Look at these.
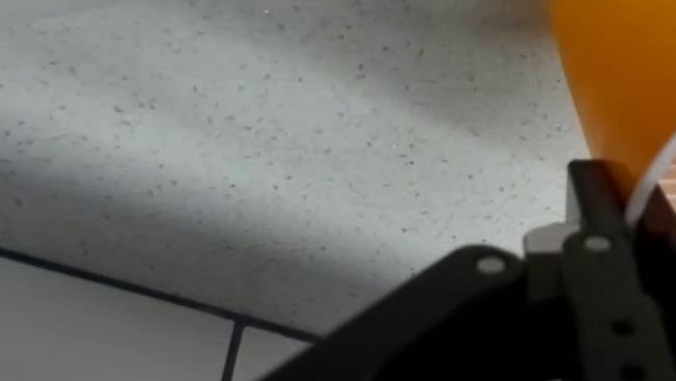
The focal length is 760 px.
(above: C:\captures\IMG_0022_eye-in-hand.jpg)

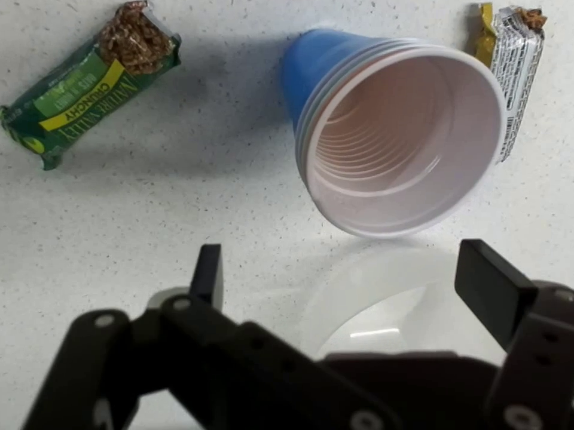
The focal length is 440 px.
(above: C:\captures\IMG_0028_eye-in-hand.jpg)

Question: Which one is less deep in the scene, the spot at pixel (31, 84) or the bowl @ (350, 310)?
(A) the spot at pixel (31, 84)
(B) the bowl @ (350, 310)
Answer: (A) the spot at pixel (31, 84)

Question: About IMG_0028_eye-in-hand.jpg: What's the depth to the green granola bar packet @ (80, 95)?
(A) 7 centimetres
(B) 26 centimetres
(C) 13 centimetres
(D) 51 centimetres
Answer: (B) 26 centimetres

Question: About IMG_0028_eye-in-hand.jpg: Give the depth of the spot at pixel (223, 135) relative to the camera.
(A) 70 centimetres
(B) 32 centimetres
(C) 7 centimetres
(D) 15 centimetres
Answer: (B) 32 centimetres

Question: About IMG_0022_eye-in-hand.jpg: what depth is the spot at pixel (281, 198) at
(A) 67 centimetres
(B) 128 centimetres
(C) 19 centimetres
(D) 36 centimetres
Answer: (D) 36 centimetres

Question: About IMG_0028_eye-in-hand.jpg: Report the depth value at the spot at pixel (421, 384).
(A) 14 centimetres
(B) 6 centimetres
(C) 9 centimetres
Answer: (C) 9 centimetres

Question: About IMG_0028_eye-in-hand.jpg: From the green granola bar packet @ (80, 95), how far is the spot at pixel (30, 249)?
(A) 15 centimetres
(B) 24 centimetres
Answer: (A) 15 centimetres

